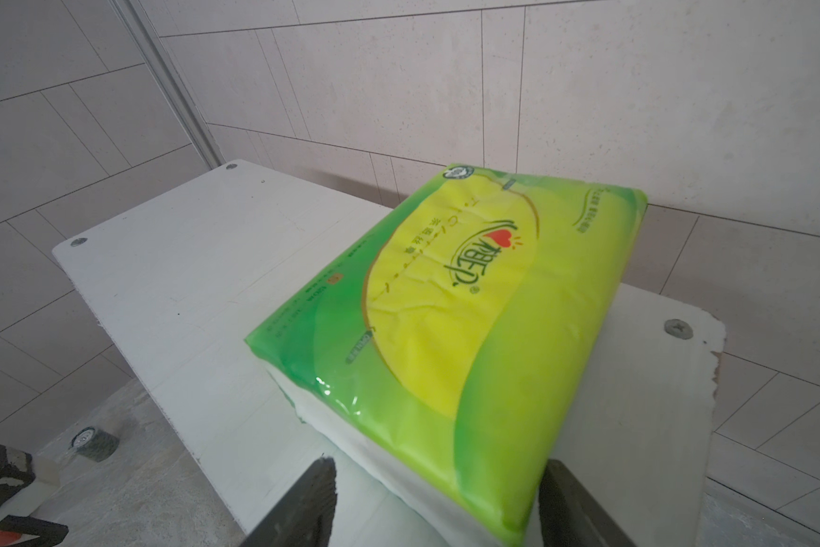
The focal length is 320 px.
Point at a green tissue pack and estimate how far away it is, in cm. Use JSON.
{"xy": [487, 310], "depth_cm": 10.0}
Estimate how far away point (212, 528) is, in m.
0.450
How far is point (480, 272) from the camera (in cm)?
11.3
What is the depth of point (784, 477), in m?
0.354
